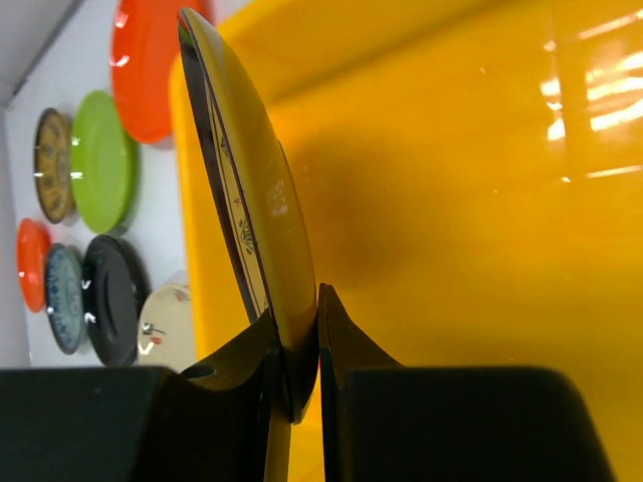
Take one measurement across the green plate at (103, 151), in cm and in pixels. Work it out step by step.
Actual span ≈ 14.5 cm
Edge pixels: (104, 92), (104, 232)
Apparent span = 232 − 92 = 140 px
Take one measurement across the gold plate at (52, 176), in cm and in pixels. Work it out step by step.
Actual span ≈ 15.0 cm
Edge pixels: (49, 108), (54, 223)
Apparent span = √((54 − 49)² + (223 − 108)²) = 115 px
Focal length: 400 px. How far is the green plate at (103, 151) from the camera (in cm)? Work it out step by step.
Distance = focal length × actual span ÷ apparent span = 400 × 14.5 ÷ 140 = 41.4 cm
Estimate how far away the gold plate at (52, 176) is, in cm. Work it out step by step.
Distance = focal length × actual span ÷ apparent span = 400 × 15.0 ÷ 115 = 52.2 cm
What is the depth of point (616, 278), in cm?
14.5
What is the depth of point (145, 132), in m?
0.351
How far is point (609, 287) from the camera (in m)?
0.147
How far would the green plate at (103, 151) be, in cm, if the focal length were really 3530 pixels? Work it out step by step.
Distance = focal length × actual span ÷ apparent span = 3530 × 14.5 ÷ 140 = 365.6 cm
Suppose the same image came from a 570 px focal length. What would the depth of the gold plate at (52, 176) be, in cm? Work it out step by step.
Distance = focal length × actual span ÷ apparent span = 570 × 15.0 ÷ 115 = 74.3 cm
